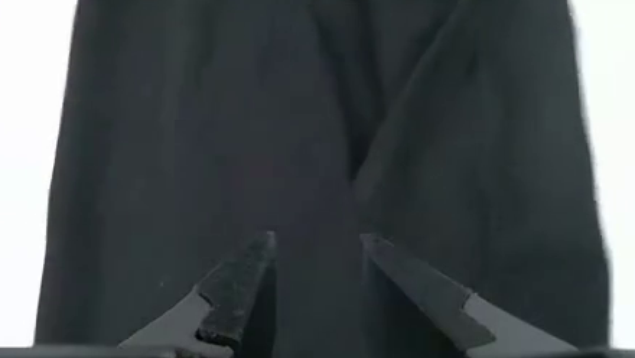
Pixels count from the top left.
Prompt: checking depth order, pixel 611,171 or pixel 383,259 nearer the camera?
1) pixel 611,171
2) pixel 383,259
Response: 2

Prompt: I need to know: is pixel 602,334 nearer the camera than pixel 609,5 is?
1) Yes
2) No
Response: 1

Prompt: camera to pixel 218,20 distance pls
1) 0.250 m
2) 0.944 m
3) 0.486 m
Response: 1

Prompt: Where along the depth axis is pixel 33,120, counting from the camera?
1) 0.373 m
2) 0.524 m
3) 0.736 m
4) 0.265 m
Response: 4

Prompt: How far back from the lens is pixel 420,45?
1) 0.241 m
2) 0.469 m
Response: 1

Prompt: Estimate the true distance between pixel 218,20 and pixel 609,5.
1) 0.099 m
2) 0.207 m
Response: 2

